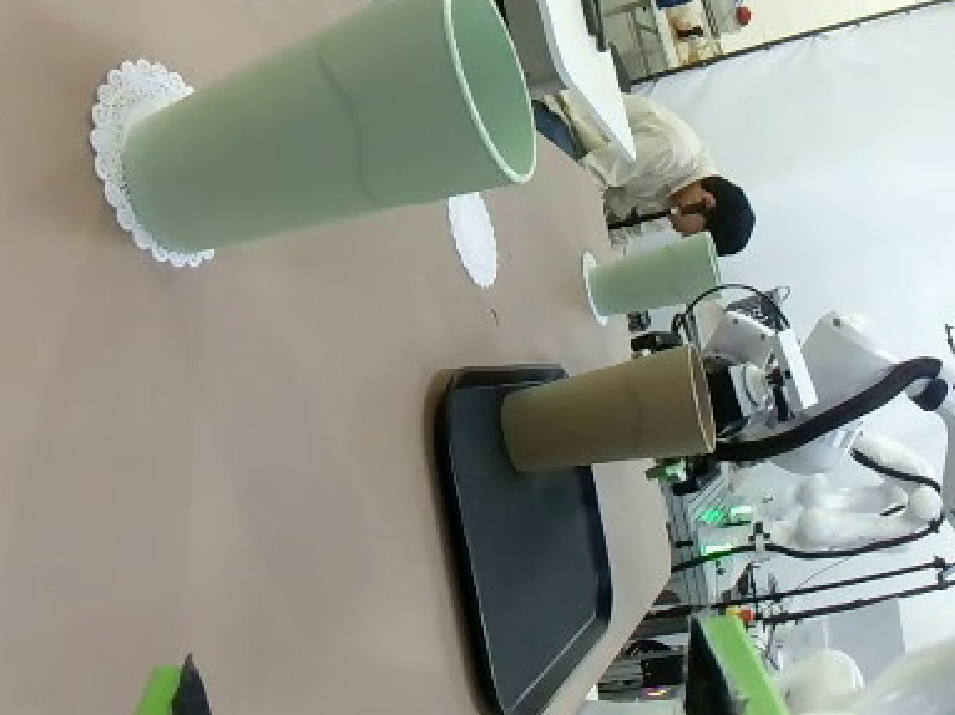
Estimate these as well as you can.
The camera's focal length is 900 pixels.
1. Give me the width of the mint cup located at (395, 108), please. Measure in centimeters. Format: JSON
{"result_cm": 7.0}
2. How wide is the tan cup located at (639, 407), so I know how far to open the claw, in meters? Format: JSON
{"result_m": 0.069}
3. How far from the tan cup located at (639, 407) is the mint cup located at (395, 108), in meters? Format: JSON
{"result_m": 0.409}
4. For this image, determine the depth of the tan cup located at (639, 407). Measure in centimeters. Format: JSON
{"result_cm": 66.0}
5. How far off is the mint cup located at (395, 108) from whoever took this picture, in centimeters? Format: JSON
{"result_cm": 30.7}
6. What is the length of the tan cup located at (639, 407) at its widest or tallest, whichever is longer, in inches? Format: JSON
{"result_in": 6.4}
